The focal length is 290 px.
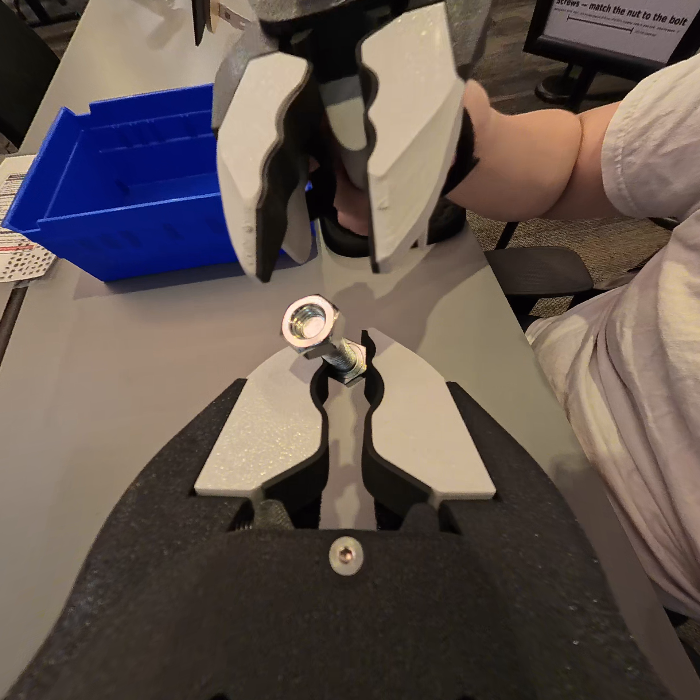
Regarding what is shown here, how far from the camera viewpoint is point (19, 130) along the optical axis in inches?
29.45

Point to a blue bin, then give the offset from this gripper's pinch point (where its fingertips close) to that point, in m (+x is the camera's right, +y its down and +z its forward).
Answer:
(132, 212), offset (-0.208, -0.125, 0.138)

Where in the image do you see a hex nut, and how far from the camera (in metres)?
(312, 326), 0.084 metres

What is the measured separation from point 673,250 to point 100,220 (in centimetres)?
51.0

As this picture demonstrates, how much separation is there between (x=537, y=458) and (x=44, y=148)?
61.1 centimetres

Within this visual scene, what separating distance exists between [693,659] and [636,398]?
11.74 inches

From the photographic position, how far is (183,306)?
0.354 m

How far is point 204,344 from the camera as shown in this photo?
12.97 inches

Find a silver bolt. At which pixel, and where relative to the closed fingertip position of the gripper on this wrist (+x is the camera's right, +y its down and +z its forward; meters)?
[342,358], offset (-0.001, 0.011, -0.042)

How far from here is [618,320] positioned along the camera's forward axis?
0.273 metres

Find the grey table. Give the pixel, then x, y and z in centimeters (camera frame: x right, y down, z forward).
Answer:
(151, 360), at (-21.9, 1.2, 32.5)

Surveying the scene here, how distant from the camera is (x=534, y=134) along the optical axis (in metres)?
0.271

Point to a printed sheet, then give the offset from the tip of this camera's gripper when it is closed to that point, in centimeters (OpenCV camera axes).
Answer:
(22, 261), offset (-44.7, -11.3, 25.7)

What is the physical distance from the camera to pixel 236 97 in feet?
0.339

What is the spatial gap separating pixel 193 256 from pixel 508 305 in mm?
372

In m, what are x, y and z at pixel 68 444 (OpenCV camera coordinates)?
(-0.279, 0.093, 0.291)

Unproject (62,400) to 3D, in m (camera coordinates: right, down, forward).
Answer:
(-0.305, 0.053, 0.312)

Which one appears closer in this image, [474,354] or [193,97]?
[474,354]

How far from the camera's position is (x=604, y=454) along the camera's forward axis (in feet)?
0.856

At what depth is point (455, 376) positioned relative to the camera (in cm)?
29.6

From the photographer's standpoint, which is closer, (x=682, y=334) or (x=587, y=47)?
(x=682, y=334)

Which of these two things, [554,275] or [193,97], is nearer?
[193,97]
